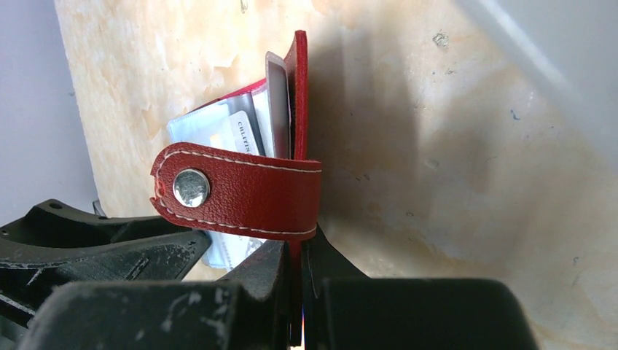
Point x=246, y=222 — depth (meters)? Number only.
0.083
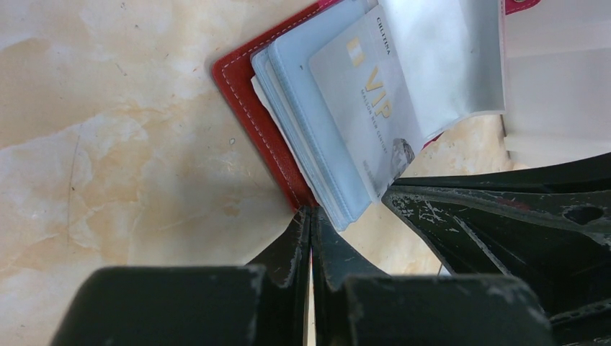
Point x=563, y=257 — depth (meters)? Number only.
0.110
